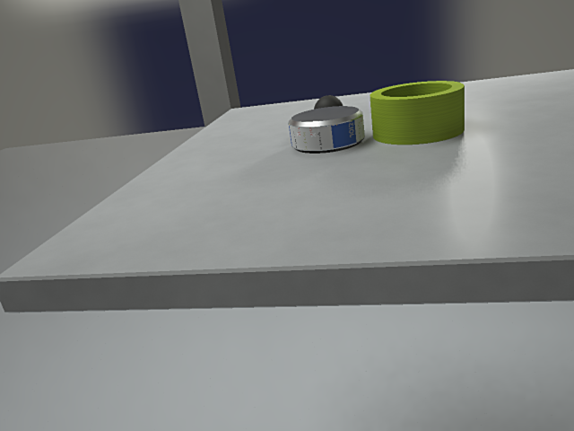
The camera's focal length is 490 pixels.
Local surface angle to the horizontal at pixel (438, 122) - 90 degrees
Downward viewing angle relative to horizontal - 22 degrees
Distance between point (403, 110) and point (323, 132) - 8.5 centimetres
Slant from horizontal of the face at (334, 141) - 90 degrees
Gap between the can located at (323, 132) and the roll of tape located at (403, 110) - 0.9 centimetres
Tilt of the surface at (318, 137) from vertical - 0 degrees
